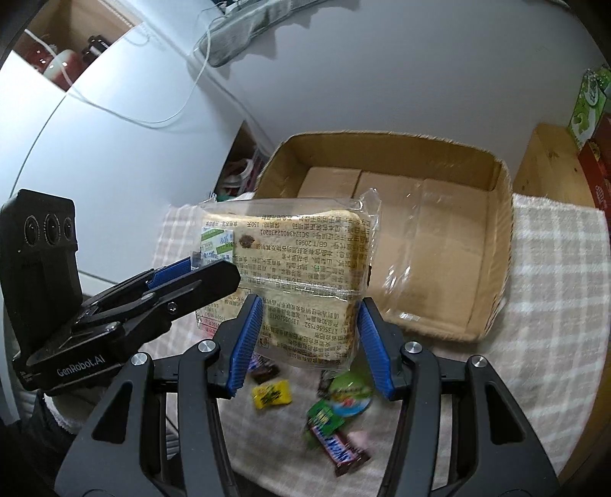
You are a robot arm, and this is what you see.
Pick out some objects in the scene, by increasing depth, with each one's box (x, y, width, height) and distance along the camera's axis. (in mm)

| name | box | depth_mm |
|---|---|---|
| green wrapped candy | [307, 400, 37, 36] | 190 |
| cardboard box | [255, 132, 257, 209] | 206 |
| yellow candy | [252, 380, 40, 29] | 229 |

